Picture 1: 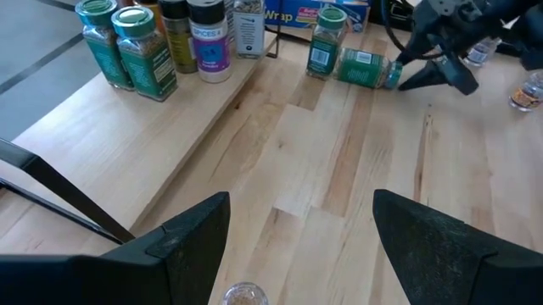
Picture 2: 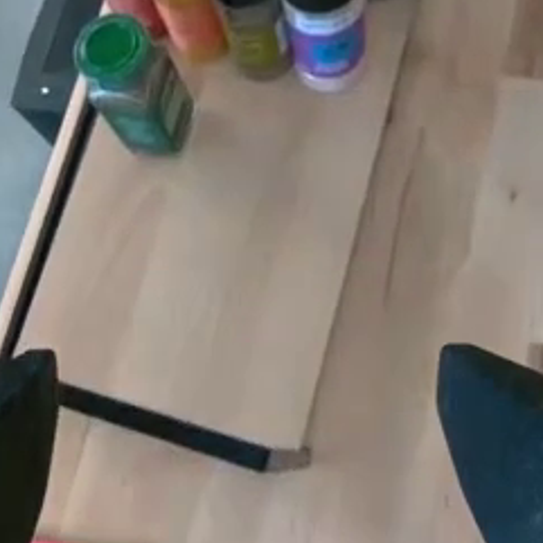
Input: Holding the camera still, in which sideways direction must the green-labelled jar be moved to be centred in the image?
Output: right
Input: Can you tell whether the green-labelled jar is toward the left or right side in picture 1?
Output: right
